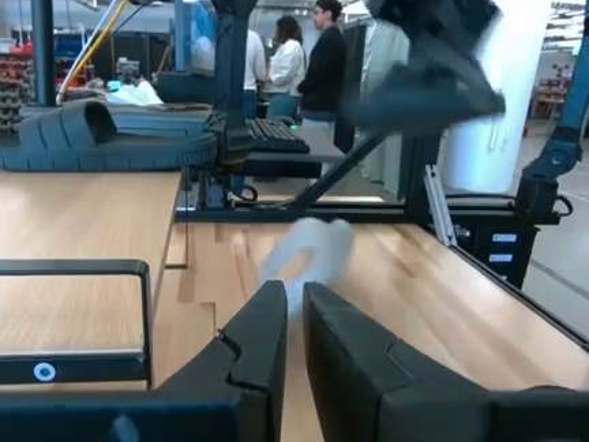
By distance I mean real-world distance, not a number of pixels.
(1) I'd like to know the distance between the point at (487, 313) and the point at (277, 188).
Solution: The vector from the point at (487, 313) to the point at (277, 188) has a length of 47.2 cm.
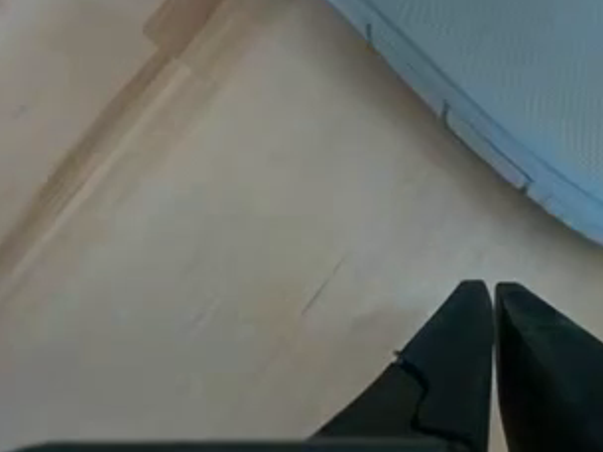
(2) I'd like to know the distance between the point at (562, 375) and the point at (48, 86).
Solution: The vector from the point at (562, 375) to the point at (48, 86) has a length of 12.8 cm.
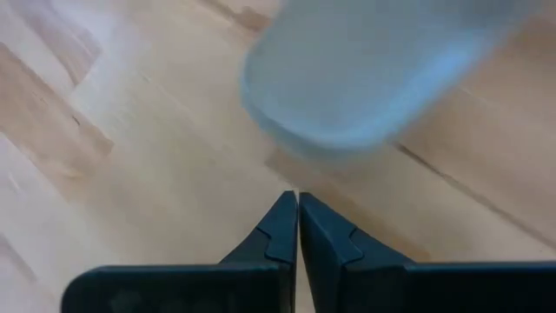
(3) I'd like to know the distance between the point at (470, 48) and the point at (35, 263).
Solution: The vector from the point at (470, 48) to the point at (35, 263) has a length of 25.5 cm.
